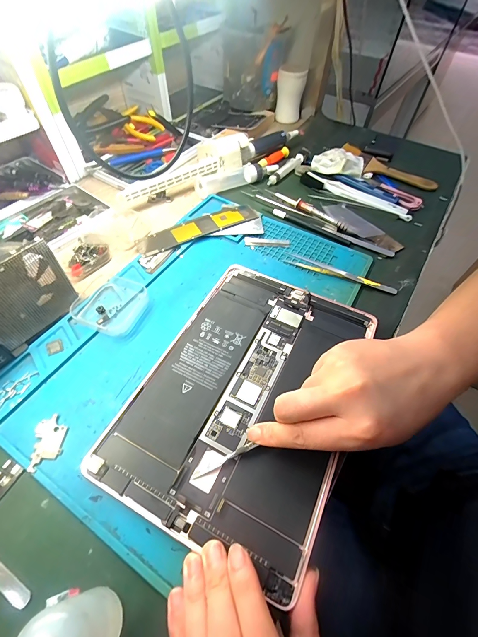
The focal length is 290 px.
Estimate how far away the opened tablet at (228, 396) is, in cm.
26.5
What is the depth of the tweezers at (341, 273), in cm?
34.7
